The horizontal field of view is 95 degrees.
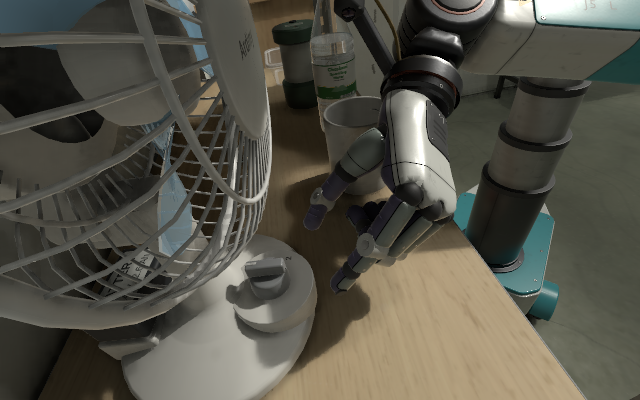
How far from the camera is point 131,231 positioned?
173 mm

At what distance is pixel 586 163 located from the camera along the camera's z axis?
1.530m

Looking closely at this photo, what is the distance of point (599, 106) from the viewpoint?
192.8cm

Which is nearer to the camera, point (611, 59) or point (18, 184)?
point (18, 184)

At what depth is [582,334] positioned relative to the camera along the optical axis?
0.932 meters

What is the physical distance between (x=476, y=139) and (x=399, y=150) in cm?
191.2

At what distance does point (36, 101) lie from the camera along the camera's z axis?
0.183 m

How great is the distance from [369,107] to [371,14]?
1793 millimetres

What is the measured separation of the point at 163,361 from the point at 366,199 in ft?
0.830

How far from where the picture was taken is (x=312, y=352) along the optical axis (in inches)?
9.09

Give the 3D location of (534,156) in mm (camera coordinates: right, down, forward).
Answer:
(479, -97, 652)

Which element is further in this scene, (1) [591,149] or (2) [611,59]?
(1) [591,149]

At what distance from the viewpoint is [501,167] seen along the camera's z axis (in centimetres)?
71.8

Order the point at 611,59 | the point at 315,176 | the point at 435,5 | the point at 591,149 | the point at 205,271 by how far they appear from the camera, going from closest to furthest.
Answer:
the point at 205,271 < the point at 435,5 < the point at 611,59 < the point at 315,176 < the point at 591,149

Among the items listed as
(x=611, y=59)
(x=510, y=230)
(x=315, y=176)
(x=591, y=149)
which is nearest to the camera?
(x=611, y=59)

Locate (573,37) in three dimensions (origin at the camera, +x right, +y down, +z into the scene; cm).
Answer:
(20.2, -13.0, 23.3)

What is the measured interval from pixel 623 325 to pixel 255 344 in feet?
4.208

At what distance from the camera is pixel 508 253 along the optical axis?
854mm

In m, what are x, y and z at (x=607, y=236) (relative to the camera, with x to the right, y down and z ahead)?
(1.169, 0.148, 1.188)

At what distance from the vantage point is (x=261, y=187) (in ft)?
0.503

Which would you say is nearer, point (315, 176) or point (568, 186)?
point (315, 176)

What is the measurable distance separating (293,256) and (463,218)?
98.1 centimetres

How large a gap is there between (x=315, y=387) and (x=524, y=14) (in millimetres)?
329
